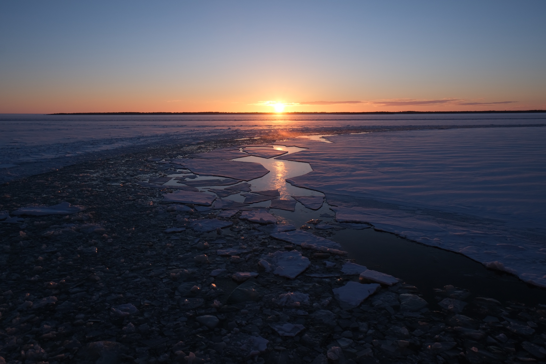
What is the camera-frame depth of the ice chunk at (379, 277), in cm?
276.0
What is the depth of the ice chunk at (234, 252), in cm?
335.9
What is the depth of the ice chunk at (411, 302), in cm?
242.6
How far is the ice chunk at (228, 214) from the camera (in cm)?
473.0
